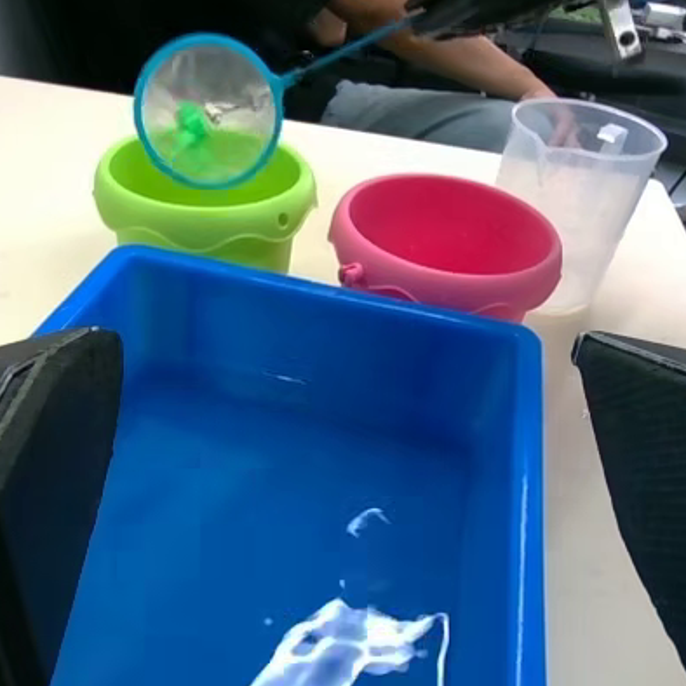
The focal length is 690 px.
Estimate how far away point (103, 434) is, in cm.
9.0
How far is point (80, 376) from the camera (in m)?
0.079
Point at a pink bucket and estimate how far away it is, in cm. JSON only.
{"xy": [441, 241], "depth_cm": 40.4}
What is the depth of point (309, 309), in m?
0.313
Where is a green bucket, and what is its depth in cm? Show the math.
Location: (248, 223)
Edge pixels: (95, 175), (306, 212)
Size in pixels = √((306 - 95)² + (212 - 175)²) = 214 px
Physical size ≈ 10.8 cm
Distance from the camera = focal length · physical size / size in pixels = 690 · 10.8 / 214 = 34.8 cm
